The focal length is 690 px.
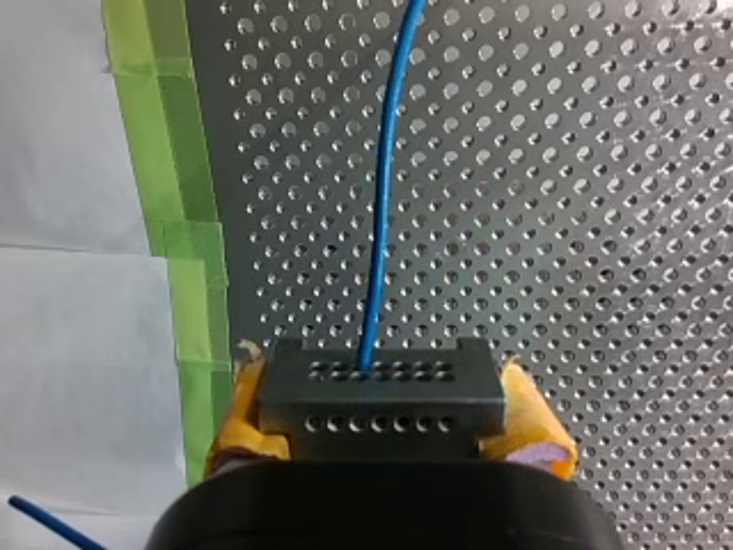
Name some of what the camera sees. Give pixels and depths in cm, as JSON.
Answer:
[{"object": "perforated counter", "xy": [624, 230], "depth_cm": 44.1}]

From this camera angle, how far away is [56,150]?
1.484ft

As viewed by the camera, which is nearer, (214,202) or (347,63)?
(347,63)

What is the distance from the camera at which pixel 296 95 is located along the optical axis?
16.64 inches

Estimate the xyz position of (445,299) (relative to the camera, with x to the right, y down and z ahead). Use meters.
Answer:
(0.054, 0.016, 0.467)

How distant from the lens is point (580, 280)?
0.453 metres

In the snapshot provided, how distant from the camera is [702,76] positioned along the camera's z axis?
15.83 inches

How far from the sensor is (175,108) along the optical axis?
0.433m

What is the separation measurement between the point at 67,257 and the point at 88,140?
0.287ft

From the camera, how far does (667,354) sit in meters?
0.469

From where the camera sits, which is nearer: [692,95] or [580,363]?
[692,95]

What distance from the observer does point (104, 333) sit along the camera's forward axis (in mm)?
506

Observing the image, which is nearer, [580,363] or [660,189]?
[660,189]

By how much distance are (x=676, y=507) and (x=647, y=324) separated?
162 millimetres

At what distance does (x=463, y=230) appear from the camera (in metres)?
0.447

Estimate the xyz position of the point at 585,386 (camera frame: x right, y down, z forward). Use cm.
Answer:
(15.4, 7.8, 48.3)

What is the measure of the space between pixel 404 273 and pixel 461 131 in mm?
100

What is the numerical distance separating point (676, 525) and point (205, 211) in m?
0.423
